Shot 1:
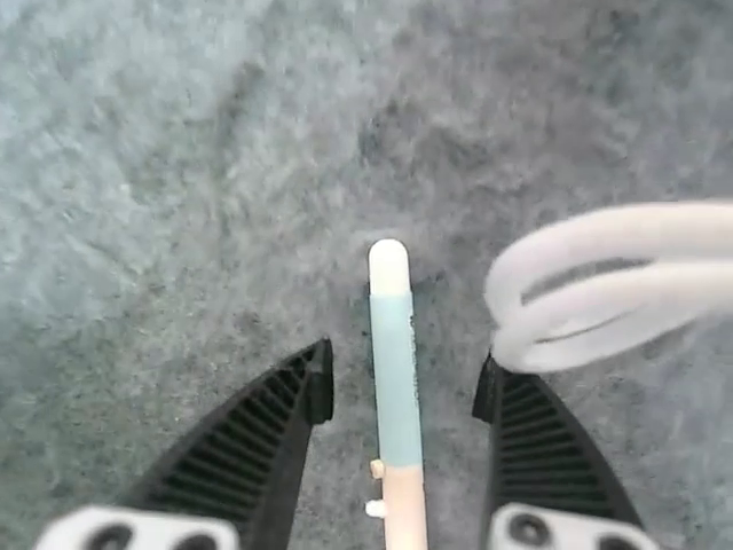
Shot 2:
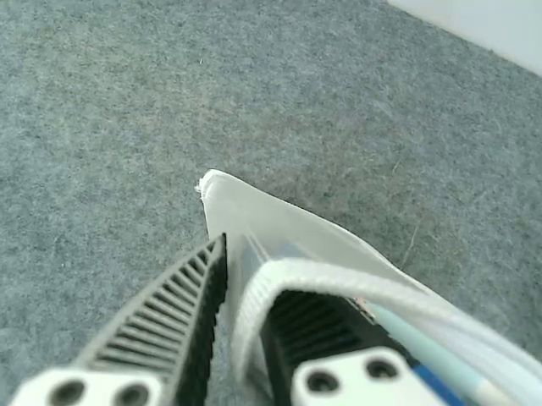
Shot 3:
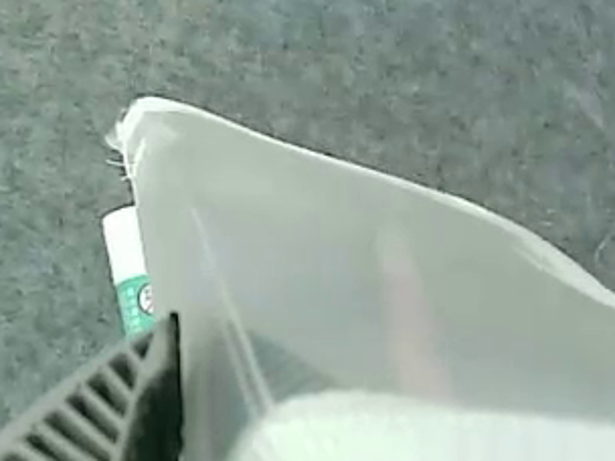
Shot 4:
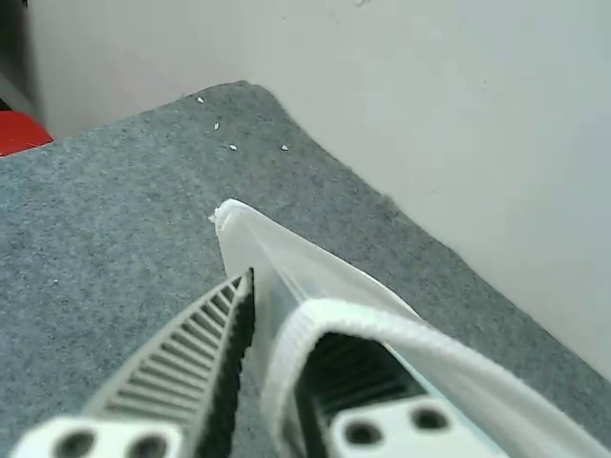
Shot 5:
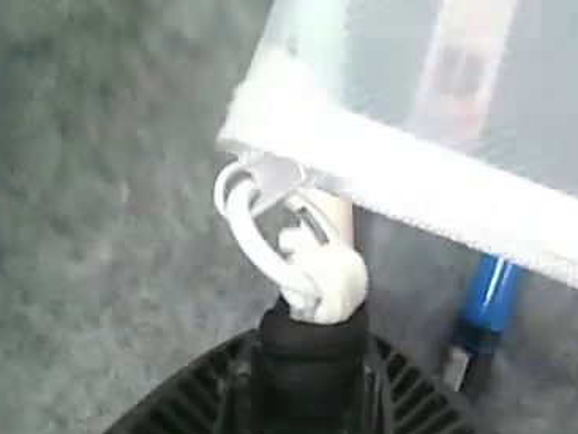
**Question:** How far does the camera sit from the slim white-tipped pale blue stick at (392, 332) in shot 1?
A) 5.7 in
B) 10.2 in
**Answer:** A) 5.7 in

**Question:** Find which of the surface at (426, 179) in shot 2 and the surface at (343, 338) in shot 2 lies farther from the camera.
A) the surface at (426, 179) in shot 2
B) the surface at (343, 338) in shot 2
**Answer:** A) the surface at (426, 179) in shot 2

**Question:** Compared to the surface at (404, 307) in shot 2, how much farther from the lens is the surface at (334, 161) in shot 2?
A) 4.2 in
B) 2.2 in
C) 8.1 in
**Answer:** C) 8.1 in

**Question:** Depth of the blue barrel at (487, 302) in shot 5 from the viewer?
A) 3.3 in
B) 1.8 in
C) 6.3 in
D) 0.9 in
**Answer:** C) 6.3 in

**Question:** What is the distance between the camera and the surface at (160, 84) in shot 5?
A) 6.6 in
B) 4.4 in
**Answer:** A) 6.6 in

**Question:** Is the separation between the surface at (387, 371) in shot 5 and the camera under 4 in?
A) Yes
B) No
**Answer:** B) No

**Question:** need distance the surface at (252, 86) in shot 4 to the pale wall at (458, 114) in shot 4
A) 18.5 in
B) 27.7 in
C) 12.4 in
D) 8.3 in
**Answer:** C) 12.4 in

